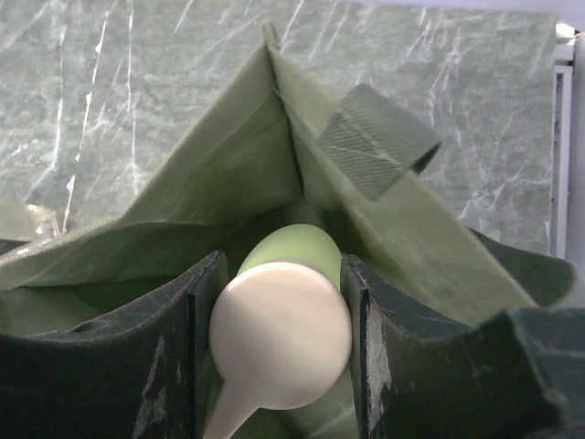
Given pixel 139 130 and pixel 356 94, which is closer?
pixel 356 94

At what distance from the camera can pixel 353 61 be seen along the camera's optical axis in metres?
0.463

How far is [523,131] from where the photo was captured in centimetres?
43.6

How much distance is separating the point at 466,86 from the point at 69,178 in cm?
52.7

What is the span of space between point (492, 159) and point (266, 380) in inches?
16.56

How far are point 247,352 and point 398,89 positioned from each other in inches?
16.61

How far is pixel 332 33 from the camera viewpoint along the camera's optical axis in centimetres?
47.0

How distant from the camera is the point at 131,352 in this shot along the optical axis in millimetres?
69

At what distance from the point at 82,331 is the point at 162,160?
427 mm

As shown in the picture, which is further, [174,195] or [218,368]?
[174,195]

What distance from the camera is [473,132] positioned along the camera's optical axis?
1.443ft

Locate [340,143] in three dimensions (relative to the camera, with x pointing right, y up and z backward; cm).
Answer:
(1.8, 3.2, -15.8)

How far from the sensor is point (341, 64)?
0.464m

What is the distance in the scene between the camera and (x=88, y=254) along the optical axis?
21.0cm

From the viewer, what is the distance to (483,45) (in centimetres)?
45.3

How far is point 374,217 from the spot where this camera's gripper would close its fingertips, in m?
0.052

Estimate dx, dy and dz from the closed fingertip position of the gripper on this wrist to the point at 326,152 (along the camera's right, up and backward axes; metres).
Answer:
(0.016, 0.047, -0.021)

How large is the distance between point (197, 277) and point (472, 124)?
43.0cm

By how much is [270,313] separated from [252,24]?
0.471 meters

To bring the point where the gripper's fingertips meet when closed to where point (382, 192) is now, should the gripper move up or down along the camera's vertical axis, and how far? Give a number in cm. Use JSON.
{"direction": "up", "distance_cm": 2.8}

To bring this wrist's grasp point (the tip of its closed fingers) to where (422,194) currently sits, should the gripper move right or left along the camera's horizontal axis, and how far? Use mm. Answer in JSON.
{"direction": "right", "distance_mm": 52}

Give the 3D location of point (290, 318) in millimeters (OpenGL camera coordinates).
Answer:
(-3, -32, -112)

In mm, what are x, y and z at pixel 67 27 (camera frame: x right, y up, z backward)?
(-328, 267, -502)

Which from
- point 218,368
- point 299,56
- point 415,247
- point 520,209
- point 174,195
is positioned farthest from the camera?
point 299,56

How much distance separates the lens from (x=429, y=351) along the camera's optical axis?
0.177 feet

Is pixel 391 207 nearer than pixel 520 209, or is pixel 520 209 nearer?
pixel 391 207

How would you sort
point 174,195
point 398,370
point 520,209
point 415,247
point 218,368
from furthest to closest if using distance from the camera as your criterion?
point 520,209
point 174,195
point 415,247
point 218,368
point 398,370
